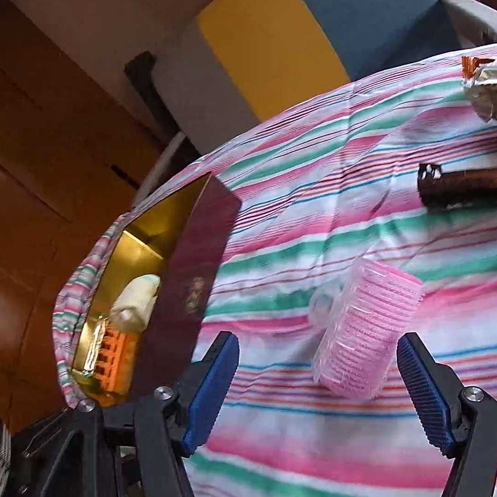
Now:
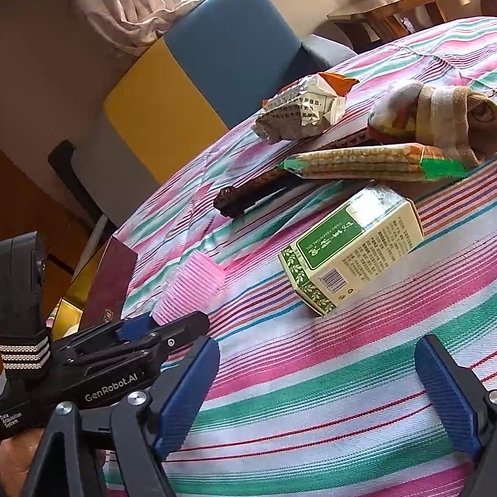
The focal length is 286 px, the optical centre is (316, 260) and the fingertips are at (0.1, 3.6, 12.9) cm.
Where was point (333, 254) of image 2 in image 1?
out of view
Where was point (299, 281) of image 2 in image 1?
out of view
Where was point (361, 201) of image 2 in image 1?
out of view
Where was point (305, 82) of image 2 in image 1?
out of view
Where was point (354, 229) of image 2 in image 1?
out of view
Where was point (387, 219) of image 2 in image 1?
out of view
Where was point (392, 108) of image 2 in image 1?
out of view
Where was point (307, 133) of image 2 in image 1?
out of view
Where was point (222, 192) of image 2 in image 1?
[427, 172]
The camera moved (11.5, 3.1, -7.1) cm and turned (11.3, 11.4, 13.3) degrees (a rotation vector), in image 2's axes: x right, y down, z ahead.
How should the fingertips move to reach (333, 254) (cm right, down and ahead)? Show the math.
Match in image 1: out of view, so can't triangulate
Estimated depth ≈ 13.4 cm
Right of the camera = (x - centre x) × depth / focal length = (333 - 316) × 13.4 / 286 = 0.8 cm
Down from the camera = (y - centre y) × depth / focal length = (254 - 260) × 13.4 / 286 = -0.3 cm
Offset = (right, down, depth) - fingertips = (0.8, -0.3, 13.4) - (0.1, 3.6, 12.9) = (0.7, -3.9, 0.5) cm
Would the fingertips close on that exact spot? no
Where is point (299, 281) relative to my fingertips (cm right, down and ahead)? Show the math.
Match in image 1: out of view, so can't triangulate
Estimated depth ≈ 13.5 cm
Right of the camera = (x - centre x) × depth / focal length = (299 - 316) × 13.5 / 286 = -0.8 cm
Down from the camera = (y - centre y) × depth / focal length = (281 - 260) × 13.5 / 286 = 1.0 cm
Offset = (right, down, depth) - fingertips = (-0.8, 1.0, 13.5) - (0.1, 3.6, 12.9) = (-0.9, -2.6, 0.6) cm
Would the fingertips close on that exact spot? no
